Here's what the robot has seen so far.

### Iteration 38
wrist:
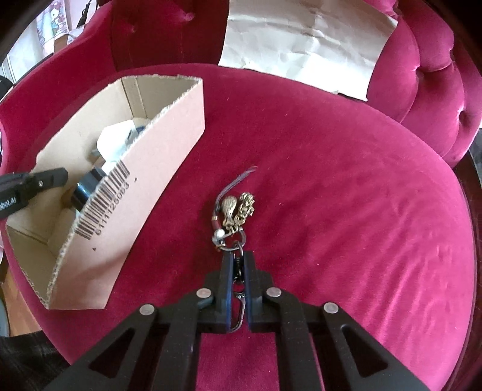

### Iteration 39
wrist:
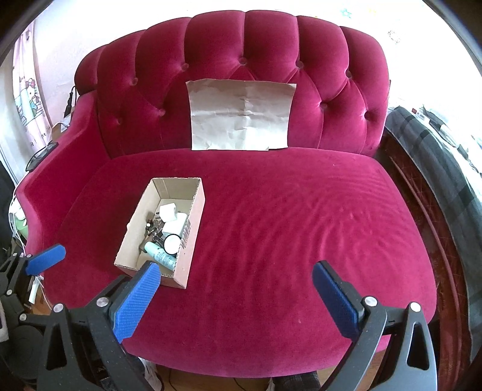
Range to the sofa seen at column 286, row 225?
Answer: 37.9 centimeters.
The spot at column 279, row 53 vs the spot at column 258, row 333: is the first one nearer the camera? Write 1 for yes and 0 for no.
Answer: 0
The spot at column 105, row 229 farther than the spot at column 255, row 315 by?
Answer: 10.6 centimeters.
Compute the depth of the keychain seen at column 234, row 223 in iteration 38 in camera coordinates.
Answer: 14.9 centimeters.
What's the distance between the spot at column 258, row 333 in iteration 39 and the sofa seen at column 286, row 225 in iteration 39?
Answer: 22.3 centimeters.
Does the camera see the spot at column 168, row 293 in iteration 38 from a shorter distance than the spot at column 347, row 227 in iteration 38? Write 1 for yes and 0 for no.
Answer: 1
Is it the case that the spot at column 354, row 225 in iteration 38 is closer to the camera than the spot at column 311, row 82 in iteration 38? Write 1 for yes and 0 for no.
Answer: 1
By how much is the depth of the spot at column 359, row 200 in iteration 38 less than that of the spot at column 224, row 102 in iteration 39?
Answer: 32.0 centimeters.
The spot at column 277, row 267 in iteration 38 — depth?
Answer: 13.8 centimeters.
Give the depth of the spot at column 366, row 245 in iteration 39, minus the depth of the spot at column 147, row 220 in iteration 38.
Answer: 18.8 centimeters.
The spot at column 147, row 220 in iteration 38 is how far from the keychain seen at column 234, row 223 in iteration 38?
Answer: 7.6 centimeters.
